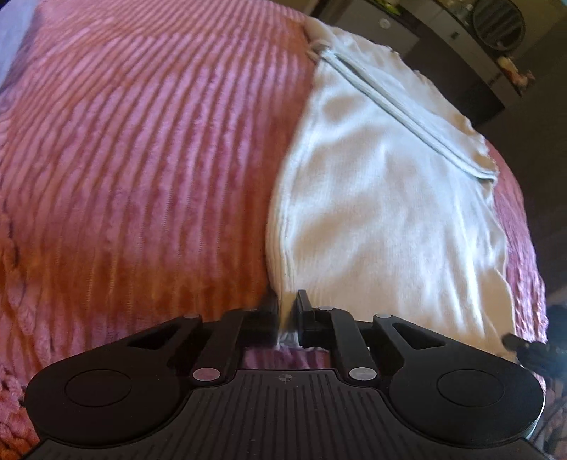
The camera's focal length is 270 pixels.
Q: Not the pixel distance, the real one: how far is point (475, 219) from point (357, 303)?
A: 26.7 cm.
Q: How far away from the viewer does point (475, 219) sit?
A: 30.5 cm.
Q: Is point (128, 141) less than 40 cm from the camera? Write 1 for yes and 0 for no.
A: 1
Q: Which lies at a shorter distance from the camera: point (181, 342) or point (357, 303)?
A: Point (181, 342).
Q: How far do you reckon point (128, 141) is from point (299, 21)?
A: 38.8 cm.
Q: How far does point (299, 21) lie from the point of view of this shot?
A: 35.0 cm.
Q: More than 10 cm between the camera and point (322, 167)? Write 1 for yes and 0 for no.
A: 1
